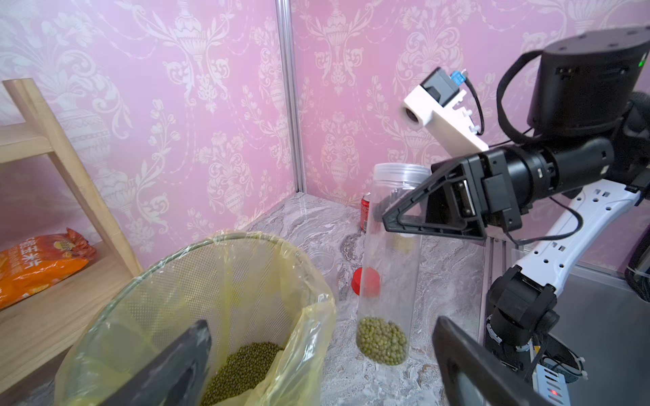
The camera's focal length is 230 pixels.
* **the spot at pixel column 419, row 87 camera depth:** 0.213 m
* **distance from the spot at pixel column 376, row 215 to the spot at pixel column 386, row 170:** 0.041 m
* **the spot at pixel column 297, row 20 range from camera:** 0.758 m
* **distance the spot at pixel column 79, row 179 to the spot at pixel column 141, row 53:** 0.384 m
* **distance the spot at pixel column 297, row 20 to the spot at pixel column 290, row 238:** 0.681 m
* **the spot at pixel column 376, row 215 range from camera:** 0.224 m
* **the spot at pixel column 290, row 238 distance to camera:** 0.757 m
